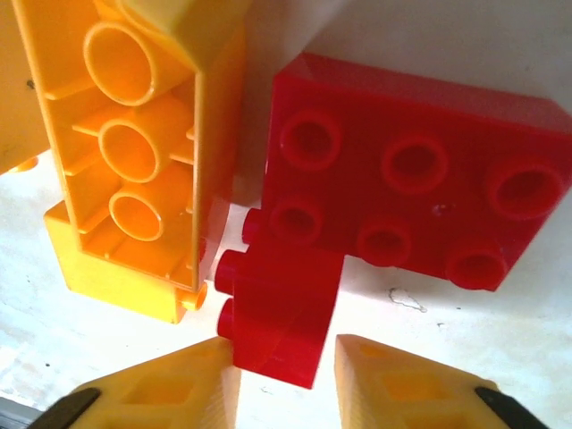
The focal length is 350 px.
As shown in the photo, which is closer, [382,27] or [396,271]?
[382,27]

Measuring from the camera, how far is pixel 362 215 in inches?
2.48

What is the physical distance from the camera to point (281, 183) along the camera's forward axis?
64 millimetres

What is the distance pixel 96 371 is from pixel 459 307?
0.585 ft

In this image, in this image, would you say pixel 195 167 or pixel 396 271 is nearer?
pixel 195 167

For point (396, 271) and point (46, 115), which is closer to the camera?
point (46, 115)

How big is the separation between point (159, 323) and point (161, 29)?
12.7cm

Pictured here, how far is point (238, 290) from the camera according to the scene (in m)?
0.068

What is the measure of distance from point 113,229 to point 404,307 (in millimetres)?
82

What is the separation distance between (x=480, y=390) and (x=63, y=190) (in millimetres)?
91

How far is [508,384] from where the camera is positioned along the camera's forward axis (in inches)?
4.29

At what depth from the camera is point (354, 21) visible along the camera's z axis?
0.063 metres

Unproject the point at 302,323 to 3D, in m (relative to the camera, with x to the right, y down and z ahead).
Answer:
(0.003, 0.021, 0.070)

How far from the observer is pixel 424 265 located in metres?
0.066

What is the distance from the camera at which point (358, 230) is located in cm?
6.5

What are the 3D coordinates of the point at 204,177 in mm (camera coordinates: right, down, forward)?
(-15, -7, 64)

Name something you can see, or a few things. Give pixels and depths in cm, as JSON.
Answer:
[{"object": "larger red brick", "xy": [411, 179], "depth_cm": 5.6}, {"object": "upturned orange-yellow brick", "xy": [135, 152], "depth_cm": 6.8}, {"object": "small red brick", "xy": [281, 305], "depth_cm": 6.8}]

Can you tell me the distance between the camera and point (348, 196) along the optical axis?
2.41 inches
